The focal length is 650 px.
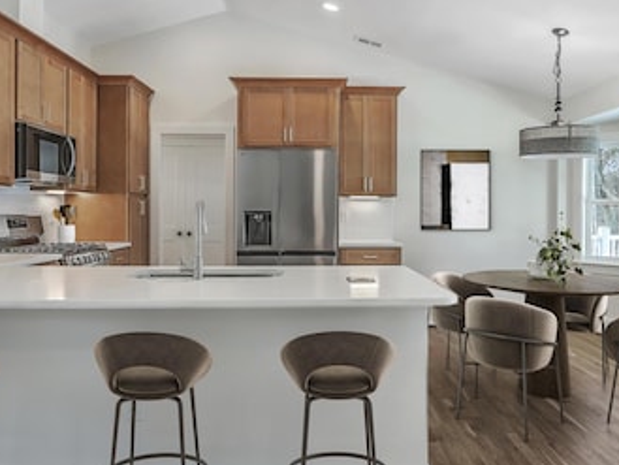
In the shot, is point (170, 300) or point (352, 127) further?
point (352, 127)

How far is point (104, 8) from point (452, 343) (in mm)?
4335

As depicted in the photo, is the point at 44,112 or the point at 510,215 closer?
the point at 44,112

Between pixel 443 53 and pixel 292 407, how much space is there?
4.37 m

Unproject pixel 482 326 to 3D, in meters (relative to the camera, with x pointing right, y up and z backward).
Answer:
(0.98, -0.53, -3.70)

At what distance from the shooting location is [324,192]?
6066mm

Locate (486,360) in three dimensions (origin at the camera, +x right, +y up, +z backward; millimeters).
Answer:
(1011, -729, -3746)

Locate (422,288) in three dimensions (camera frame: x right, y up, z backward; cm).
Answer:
(46, -23, -267)

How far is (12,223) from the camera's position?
5.04 metres

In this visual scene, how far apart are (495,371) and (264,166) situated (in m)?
2.71

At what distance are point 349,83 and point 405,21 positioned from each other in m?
1.24

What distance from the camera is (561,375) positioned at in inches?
164

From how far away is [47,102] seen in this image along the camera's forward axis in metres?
4.90

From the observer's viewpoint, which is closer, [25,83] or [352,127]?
[25,83]

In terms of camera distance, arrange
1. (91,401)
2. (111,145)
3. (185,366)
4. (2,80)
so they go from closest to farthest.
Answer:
(185,366) < (91,401) < (2,80) < (111,145)

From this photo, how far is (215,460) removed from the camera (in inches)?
110

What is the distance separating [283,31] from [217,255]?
7.85 ft

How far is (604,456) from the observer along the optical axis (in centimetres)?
329

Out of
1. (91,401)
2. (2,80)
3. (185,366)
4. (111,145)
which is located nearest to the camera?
(185,366)

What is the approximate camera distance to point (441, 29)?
548cm

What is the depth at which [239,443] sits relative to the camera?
280 centimetres

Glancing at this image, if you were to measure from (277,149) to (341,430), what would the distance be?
369cm

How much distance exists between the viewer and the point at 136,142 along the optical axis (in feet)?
20.3
